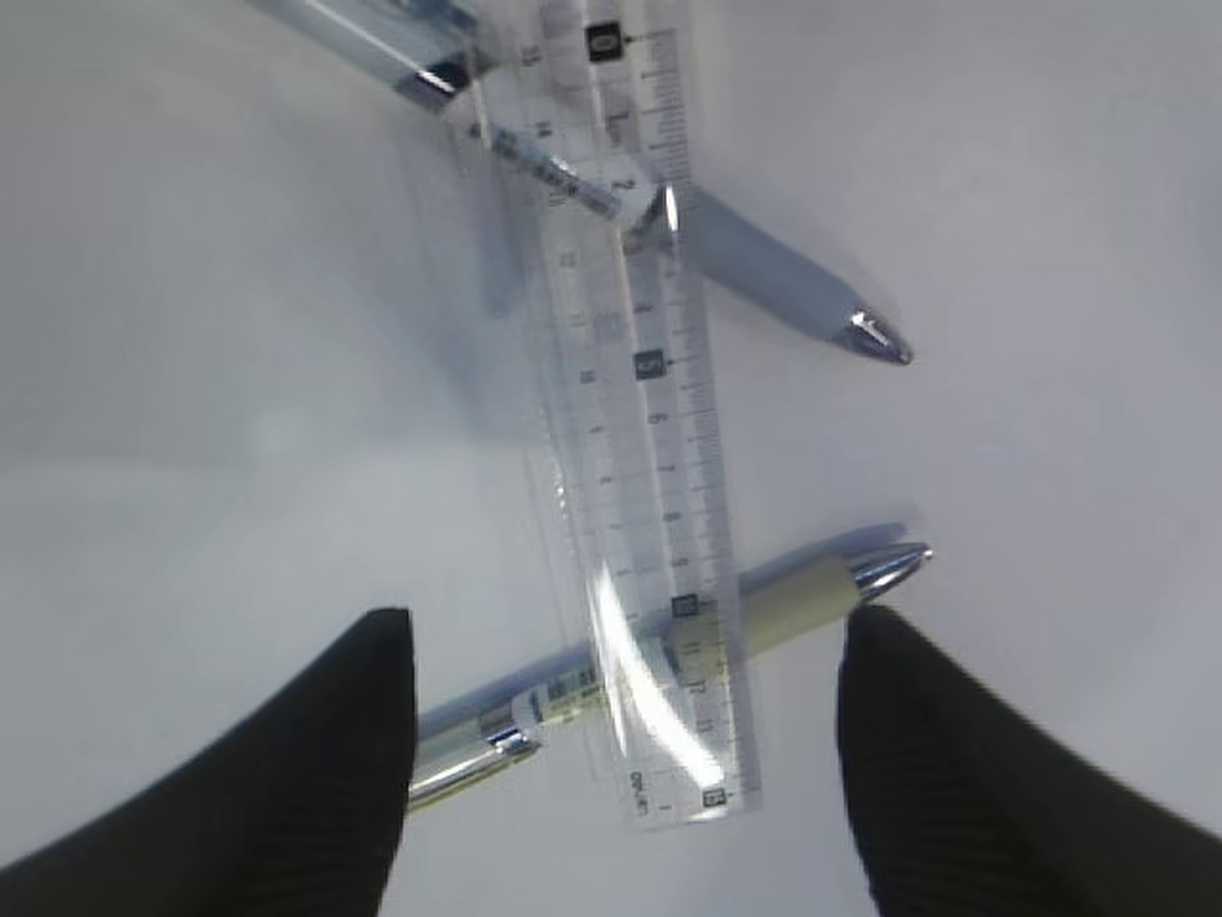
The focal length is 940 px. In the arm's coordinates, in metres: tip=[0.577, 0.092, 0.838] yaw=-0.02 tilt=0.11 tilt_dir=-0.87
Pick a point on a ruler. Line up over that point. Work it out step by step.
Ruler: at (583, 86)
Going straight down, the gripper lands at: (605, 472)
Error right in the image ~ -0.004 m
Error up in the image ~ 0.066 m
Image right, in the arm's axes = (cos(yaw), sin(yaw)) = (cos(-0.02), sin(-0.02)) = (1.000, -0.020)
Image up, in the arm's axes = (-sin(yaw), cos(yaw)) = (0.020, 1.000)
Move = error right * image right + error up * image up = -0.004 * (1.000, -0.020) + 0.066 * (0.020, 1.000) = (-0.003, 0.066) m
Goal = tip + move = (0.577, 0.092) + (-0.003, 0.066) = (0.574, 0.158) m
Length of the move = sqrt((-0.003)**2 + 0.066**2) = 0.066 m
Lined up before moving (within 0.02 m)? 0.066 >= 0.02, so no
